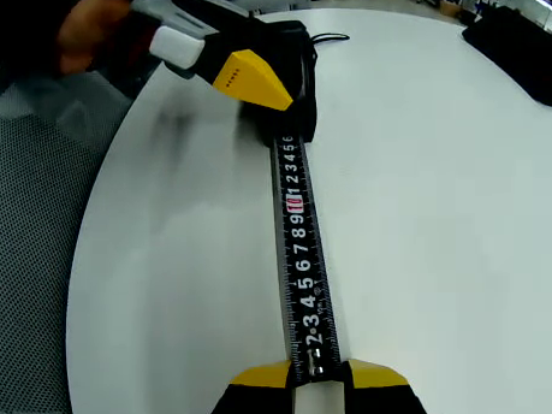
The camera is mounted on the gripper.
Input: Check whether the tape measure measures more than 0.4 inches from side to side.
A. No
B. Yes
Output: B
